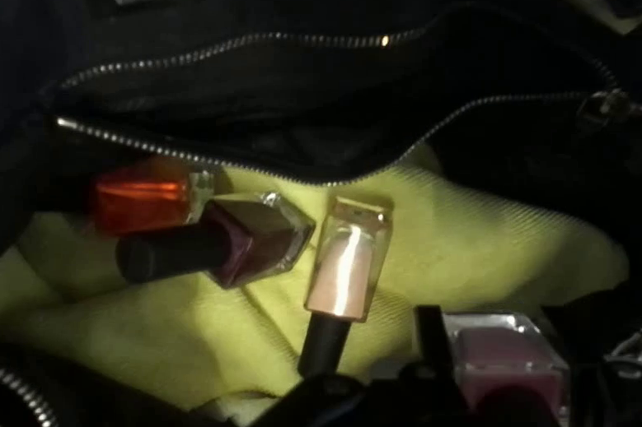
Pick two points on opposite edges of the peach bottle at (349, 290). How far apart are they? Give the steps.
True size ≈ 2.6 cm
Edge pixels: (310, 282), (373, 296)
Apparent size = √((373 − 310)² + (296 − 282)²) = 65 px
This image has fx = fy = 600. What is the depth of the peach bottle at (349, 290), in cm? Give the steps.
Depth = focal length × true size / apparent size = 600 × 2.6 / 65 = 24.0 cm
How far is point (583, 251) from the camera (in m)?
0.253
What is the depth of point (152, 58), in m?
0.169
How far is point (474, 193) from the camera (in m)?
0.245
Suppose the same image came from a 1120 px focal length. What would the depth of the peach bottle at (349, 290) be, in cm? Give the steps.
Depth = focal length × true size / apparent size = 1120 × 2.6 / 65 = 44.8 cm
